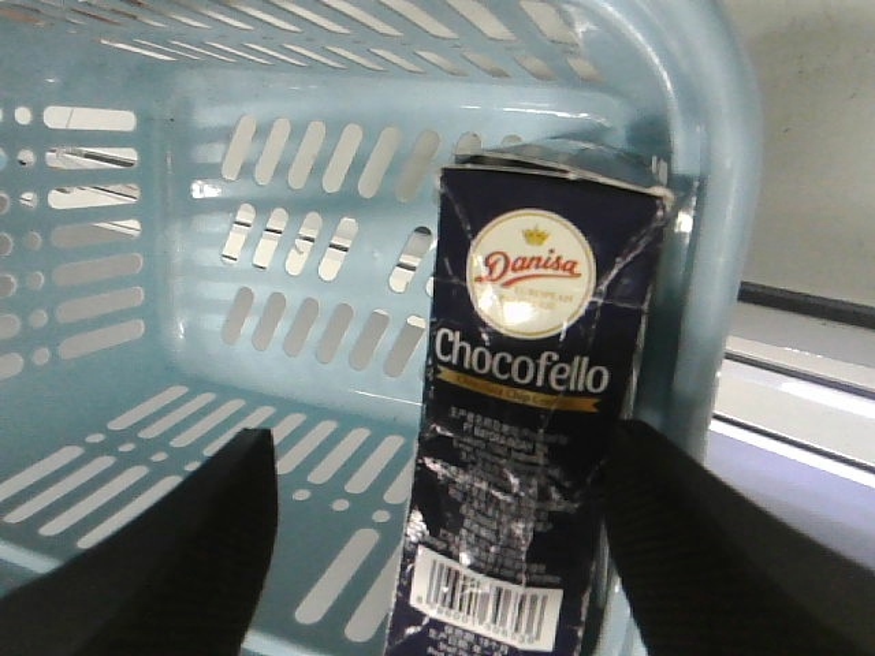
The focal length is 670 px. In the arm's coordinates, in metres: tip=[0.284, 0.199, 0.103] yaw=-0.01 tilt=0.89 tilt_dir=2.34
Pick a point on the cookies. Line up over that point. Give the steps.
Cookies: at (520, 412)
Where the gripper would land: (472, 476)
Offset right in the picture ≈ 0.013 m
Offset up in the picture ≈ 0.012 m
Picture right, in the arm's axes = (cos(yaw), sin(yaw)) = (cos(-0.01), sin(-0.01)) = (1.000, -0.010)
Picture up, in the arm's axes = (-sin(yaw), cos(yaw)) = (0.010, 1.000)
Move = offset right × picture right + offset up × picture up = 0.013 × (1.000, -0.010) + 0.012 × (0.010, 1.000) = (0.013, 0.012) m
Target = tip + move = (0.284, 0.199) + (0.013, 0.012) = (0.297, 0.211) m
Distance to move = √(0.013² + 0.012²) = 0.018 m
Lined up before moving (within 0.02 m)? 0.018 < 0.02, so yes
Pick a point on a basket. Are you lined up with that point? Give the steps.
Basket: at (343, 82)
Where the gripper would land: (472, 476)
Offset right in the picture ≈ -0.118 m
Offset up in the picture ≈ 0.157 m
Picture right, in the arm's axes = (cos(yaw), sin(yaw)) = (cos(-0.01), sin(-0.01)) = (1.000, -0.010)
Picture up, in the arm's axes = (-sin(yaw), cos(yaw)) = (0.010, 1.000)
Move = offset right × picture right + offset up × picture up = -0.118 × (1.000, -0.010) + 0.157 × (0.010, 1.000) = (-0.116, 0.158) m
Target = tip + move = (0.284, 0.199) + (-0.116, 0.158) = (0.168, 0.357) m
Distance to move = √((-0.116)² + 0.158²) = 0.196 m
Lined up (within 0.02 m)? 0.196 ≥ 0.02, so no
